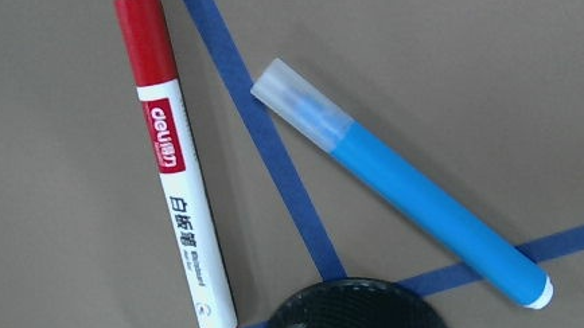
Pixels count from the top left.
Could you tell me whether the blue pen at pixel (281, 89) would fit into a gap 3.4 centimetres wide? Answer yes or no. Yes
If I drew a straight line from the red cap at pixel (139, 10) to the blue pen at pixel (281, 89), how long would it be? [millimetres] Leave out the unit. 55
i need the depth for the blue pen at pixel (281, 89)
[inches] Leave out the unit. 8.4
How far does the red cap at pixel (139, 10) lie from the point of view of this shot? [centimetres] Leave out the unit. 20.9
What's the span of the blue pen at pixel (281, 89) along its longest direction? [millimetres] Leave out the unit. 132
